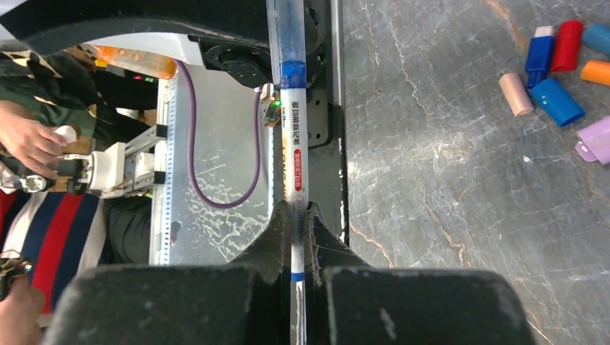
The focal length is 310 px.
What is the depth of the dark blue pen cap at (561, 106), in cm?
19.1
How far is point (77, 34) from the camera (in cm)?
12.2
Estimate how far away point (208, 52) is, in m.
0.273
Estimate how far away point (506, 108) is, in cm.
23.0
